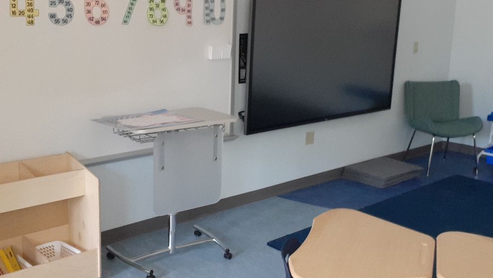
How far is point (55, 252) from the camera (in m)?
3.584
